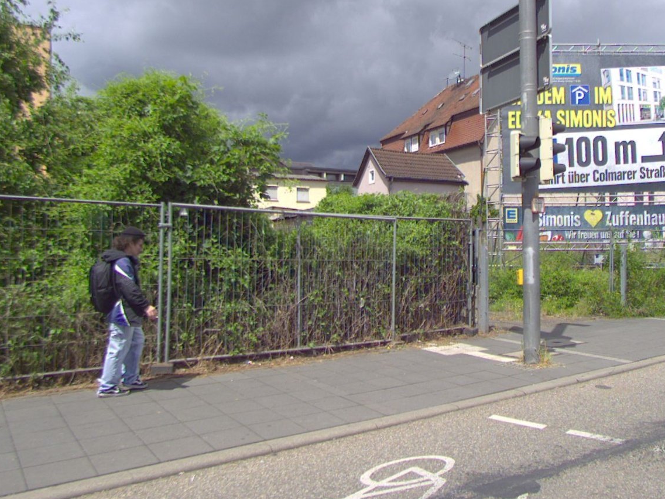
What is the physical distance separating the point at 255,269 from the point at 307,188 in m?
46.4

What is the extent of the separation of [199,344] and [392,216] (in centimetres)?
334

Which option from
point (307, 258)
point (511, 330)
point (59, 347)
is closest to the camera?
point (59, 347)

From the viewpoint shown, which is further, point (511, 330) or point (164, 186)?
point (511, 330)

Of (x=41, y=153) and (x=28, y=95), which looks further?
(x=28, y=95)

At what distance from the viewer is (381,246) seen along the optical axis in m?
8.92

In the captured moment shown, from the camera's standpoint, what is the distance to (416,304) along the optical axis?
9270 mm

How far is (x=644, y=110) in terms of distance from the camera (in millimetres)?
16468

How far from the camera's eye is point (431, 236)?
9.76 metres

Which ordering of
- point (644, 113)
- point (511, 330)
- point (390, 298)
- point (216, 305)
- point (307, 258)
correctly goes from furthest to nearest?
1. point (644, 113)
2. point (511, 330)
3. point (390, 298)
4. point (307, 258)
5. point (216, 305)

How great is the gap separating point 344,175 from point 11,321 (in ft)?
215

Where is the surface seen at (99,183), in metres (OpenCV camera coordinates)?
(-2.85, -0.78, 7.43)

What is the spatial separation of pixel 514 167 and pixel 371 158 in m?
23.2

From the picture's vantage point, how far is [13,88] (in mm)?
8605

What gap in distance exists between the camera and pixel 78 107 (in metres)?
10.1

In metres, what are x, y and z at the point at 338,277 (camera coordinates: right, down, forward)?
(0.11, 0.40, 8.57)

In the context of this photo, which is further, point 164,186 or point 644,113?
point 644,113

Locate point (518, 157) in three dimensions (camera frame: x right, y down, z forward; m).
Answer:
(2.37, -1.13, 7.20)

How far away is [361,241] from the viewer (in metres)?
8.81

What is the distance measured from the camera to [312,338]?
8160mm

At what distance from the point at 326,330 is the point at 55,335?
3.38m

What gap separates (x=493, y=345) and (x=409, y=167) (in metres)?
21.3

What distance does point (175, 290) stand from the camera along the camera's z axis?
7.50m
